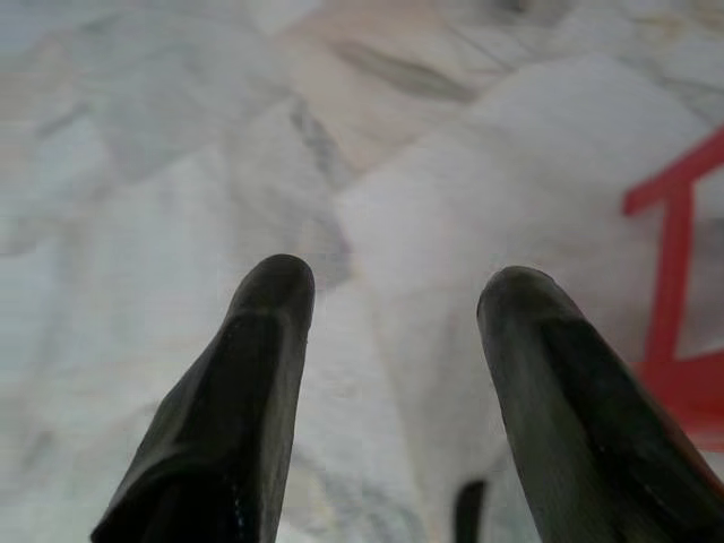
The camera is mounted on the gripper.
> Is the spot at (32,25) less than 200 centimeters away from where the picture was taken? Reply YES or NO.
YES
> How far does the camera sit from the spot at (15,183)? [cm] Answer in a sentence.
The spot at (15,183) appears at a camera distance of 79.0 centimeters.
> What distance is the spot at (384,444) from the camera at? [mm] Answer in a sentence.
From the lens, the spot at (384,444) is about 563 millimeters away.
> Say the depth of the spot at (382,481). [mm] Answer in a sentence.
The depth of the spot at (382,481) is 551 millimeters.
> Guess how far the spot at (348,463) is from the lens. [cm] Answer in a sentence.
Along the camera's viewing axis, the spot at (348,463) is 56.0 centimeters out.
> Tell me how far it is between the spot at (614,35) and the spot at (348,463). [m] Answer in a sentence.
A string stretched from the spot at (614,35) to the spot at (348,463) would measure 0.826 meters.
